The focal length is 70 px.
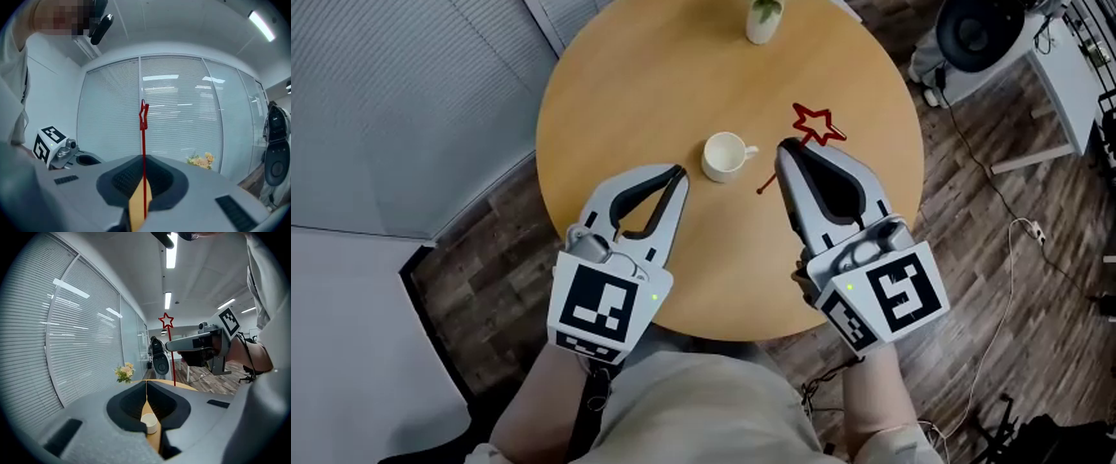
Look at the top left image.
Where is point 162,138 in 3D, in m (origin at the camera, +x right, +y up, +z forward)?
(0.195, -0.250, 0.793)

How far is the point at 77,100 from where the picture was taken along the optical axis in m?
0.999

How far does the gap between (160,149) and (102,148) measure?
0.725 metres

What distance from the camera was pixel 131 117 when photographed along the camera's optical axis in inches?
33.90

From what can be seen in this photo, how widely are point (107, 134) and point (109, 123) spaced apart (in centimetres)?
14.0

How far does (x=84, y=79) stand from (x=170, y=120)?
5.355 ft

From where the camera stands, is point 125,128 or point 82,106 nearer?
point 125,128

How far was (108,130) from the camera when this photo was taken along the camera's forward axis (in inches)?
33.96

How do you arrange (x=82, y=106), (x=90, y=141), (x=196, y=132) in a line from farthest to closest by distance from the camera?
(x=82, y=106)
(x=90, y=141)
(x=196, y=132)

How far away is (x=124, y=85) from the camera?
3.120 feet

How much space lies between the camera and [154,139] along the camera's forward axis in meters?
0.799

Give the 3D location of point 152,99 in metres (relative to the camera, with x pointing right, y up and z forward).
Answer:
(0.086, 0.208, 0.882)

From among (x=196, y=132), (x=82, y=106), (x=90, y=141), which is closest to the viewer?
(x=196, y=132)

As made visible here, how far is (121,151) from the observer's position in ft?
2.641

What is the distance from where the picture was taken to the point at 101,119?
0.897 m

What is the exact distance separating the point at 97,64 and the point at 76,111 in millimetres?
959

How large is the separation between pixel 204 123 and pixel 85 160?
1071 millimetres

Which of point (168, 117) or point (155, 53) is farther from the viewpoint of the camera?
point (155, 53)

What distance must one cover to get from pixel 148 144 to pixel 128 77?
3.019 feet

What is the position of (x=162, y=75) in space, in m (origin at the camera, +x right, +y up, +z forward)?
(0.233, 0.563, 0.931)

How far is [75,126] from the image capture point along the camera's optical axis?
0.915 m

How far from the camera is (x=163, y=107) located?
853mm

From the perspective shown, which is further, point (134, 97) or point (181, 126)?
point (134, 97)
